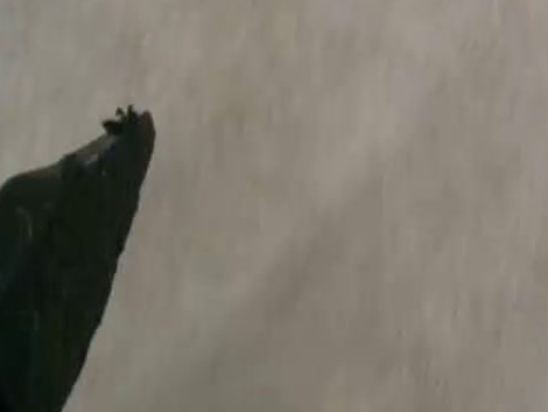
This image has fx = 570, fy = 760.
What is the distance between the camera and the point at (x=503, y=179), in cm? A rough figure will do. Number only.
28
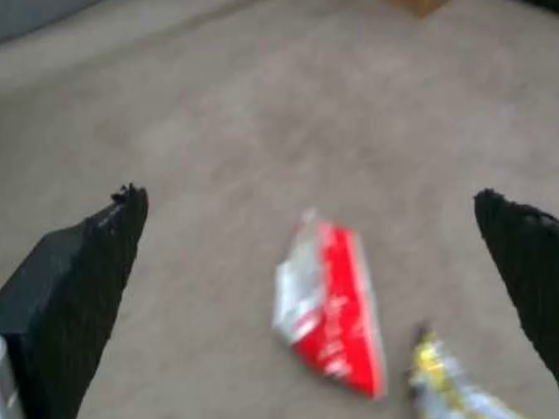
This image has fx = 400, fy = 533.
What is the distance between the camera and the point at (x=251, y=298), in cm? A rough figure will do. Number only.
42
